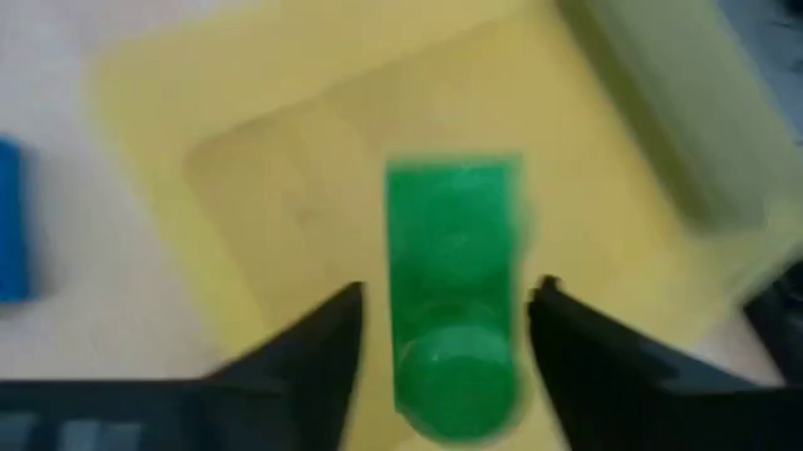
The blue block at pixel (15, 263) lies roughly 162 millimetres from the fingertips.
